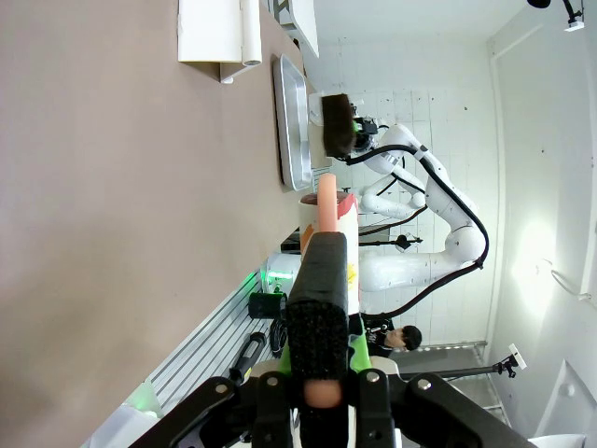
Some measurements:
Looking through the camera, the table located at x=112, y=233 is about 0.272 meters away.
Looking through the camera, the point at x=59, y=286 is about 0.207 meters away.
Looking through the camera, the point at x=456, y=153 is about 3.642 meters away.
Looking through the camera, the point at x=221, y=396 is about 0.095 meters away.
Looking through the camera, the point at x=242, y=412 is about 0.098 meters away.
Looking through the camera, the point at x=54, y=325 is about 0.198 meters away.
